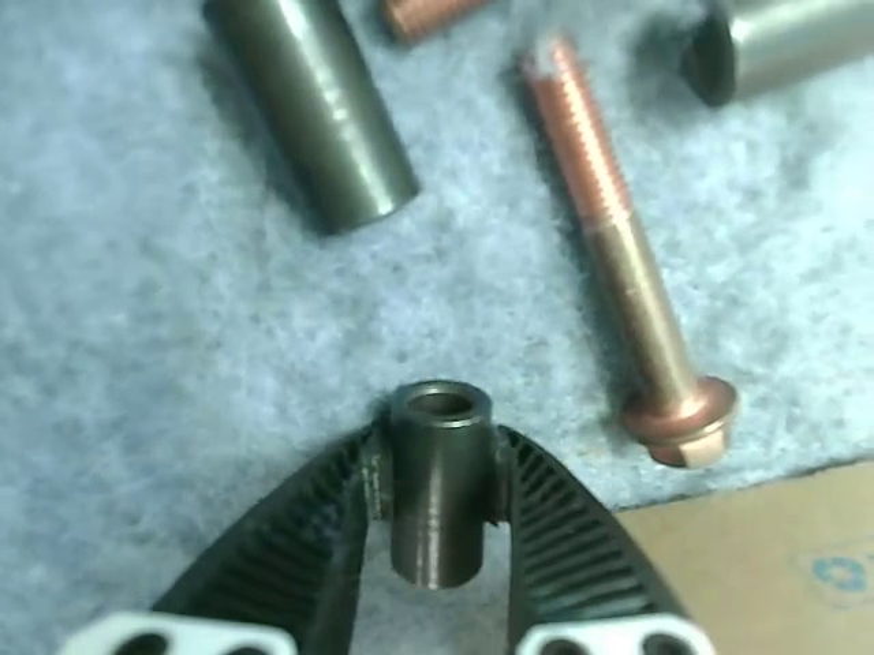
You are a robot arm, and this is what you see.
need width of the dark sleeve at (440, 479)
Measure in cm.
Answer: 1.8 centimeters.
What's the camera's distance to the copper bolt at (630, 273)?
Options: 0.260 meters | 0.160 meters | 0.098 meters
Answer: 0.098 meters
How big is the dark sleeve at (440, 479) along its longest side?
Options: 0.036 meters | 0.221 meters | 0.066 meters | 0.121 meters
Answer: 0.036 meters
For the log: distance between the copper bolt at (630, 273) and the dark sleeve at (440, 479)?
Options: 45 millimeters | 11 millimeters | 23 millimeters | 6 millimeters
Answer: 45 millimeters
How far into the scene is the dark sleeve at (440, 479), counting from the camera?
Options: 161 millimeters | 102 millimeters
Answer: 102 millimeters
